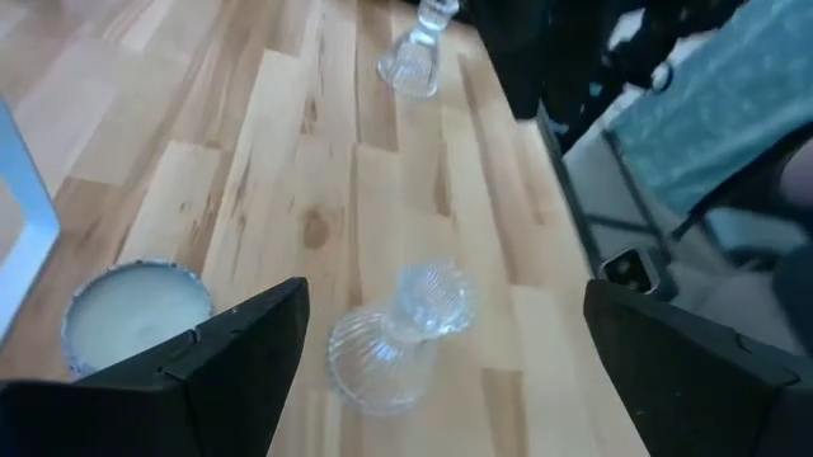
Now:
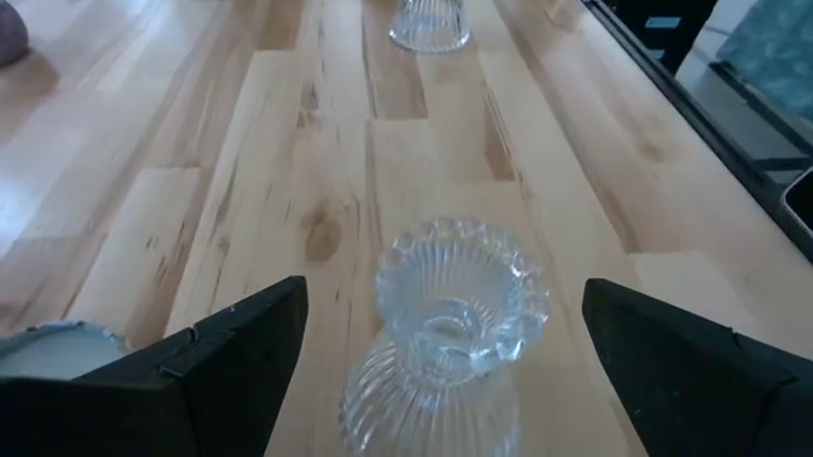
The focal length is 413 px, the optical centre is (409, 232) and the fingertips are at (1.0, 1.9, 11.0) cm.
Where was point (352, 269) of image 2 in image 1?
[336, 259]
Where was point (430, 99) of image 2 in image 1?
[401, 137]
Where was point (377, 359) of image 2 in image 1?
[365, 318]
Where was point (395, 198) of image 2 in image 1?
[369, 212]
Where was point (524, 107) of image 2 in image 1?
[465, 163]
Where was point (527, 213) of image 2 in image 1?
[455, 244]
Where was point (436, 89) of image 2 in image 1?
[406, 129]
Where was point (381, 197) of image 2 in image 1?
[359, 209]
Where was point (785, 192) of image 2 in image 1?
[601, 267]
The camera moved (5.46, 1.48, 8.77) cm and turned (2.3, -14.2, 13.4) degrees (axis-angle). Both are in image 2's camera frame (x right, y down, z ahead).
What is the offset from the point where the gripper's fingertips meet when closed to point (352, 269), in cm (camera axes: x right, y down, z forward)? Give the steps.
Match in image 1: (336, 259)
Lens distortion: small
Corrected for the turn = (336, 259) rotated by (-2.3, 14.2, -13.4) degrees = (448, 279)
Shift in x = 448 − 352 = 96 px
Pixels from centre = 448 − 409 = 39 px
Depth = (focal length × move right − pixels from centre × move ahead) ÷ shift = (413 × 5.46 − 39 × 8.77) ÷ 96 = (2254.98 − 342.03) ÷ 96 = 1912.95 ÷ 96 = 19.9 cm
Right of the camera = (x − centre x) × depth ÷ focal length = (352 − 409) × 19.9 ÷ 413 = -2.7 cm
Down from the camera = (y − centre y) × depth ÷ focal length = (269 − 232) × 19.9 ÷ 413 = 1.8 cm
From the fingertips = (right, down, depth) − fingertips = (-2.7, 1.8, 19.9) − (1.0, 1.9, 11.0) = (-3.7, -0.1, 8.9) cm
Would closing now pinch that exact spot? no
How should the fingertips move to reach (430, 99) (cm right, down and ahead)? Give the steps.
Match in image 1: (401, 137)
Lens distortion: small
Corrected for the turn = (401, 137) rotated by (-2.3, 14.2, -13.4) degrees = (483, 145)
Shift in x = 483 − 430 = 53 px
Pixels from centre = 483 − 409 = 74 px
Depth = (focal length × move right − pixels from centre × move ahead) ÷ shift = (413 × 5.46 − 74 × 8.77) ÷ 53 = (2254.98 − 648.98) ÷ 53 = 1606 ÷ 53 = 30.3 cm
Right of the camera = (x − centre x) × depth ÷ focal length = (430 − 409) × 30.3 ÷ 413 = 1.5 cm
Down from the camera = (y − centre y) × depth ÷ focal length = (99 − 232) × 30.3 ÷ 413 = -9.8 cm
From the fingertips = (right, down, depth) − fingertips = (1.5, -9.8, 30.3) − (1.0, 1.9, 11.0) = (0.5, -11.7, 19.3) cm
Would closing now pinch that exact spot? no
